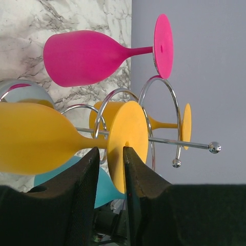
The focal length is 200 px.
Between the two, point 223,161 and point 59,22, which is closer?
point 59,22

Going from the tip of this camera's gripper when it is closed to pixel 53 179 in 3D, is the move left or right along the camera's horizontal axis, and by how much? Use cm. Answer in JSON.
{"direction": "left", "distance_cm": 2.1}

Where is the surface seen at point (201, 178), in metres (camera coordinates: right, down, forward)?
(0.293, 0.209, 0.751)

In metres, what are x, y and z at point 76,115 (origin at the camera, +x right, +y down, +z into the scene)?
(-0.112, -0.016, 0.480)

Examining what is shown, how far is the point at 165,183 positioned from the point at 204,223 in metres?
0.049

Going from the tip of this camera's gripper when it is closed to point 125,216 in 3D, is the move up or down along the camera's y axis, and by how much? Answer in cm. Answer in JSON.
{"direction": "down", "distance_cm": 23.4}

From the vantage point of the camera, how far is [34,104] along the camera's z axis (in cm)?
20.6

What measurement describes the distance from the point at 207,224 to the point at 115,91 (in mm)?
248

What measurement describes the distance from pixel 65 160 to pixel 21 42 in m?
0.247

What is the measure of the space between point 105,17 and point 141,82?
298mm

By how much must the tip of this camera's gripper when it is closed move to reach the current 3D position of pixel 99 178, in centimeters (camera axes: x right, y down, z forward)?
(-2.3, 5.5, 12.2)

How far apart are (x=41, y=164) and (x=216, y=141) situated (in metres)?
0.666

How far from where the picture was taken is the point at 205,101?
0.711 meters

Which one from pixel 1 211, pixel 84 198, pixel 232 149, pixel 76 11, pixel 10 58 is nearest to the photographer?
pixel 1 211

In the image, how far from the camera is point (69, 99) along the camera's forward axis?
17.88 inches

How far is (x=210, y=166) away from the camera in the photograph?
0.732m

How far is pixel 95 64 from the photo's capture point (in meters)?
0.269

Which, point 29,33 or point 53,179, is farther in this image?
point 29,33

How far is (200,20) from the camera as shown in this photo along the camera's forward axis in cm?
68.5

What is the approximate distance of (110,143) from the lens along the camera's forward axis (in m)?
0.134

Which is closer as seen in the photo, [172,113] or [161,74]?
[161,74]

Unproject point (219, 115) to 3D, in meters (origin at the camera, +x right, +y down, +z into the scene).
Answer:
(0.335, -0.024, 0.698)

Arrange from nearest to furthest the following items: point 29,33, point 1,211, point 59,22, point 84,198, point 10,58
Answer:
1. point 1,211
2. point 84,198
3. point 10,58
4. point 29,33
5. point 59,22

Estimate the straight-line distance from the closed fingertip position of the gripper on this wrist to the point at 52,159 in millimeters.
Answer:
69

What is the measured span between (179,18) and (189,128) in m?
0.532

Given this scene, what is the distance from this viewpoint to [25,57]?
341mm

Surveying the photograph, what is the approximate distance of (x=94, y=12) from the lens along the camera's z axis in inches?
20.27
